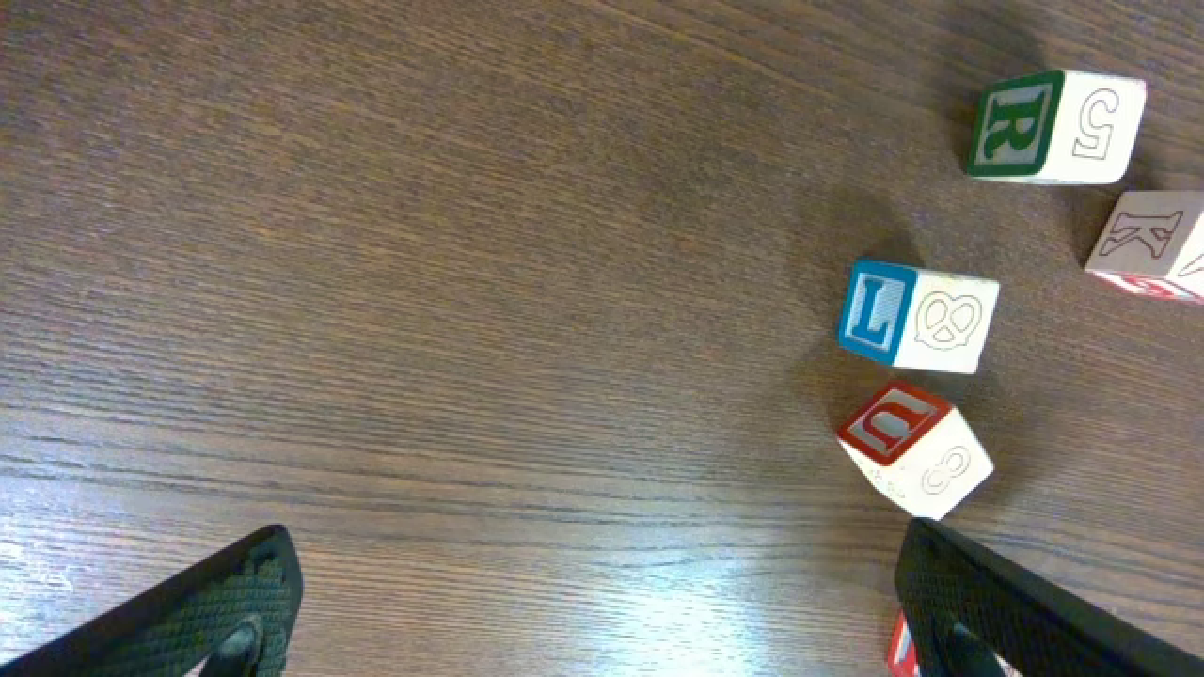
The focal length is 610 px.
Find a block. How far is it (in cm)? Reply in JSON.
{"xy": [1060, 115], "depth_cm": 17.5}
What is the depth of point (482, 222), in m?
0.18
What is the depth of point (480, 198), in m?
0.18
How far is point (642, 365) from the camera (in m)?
0.20
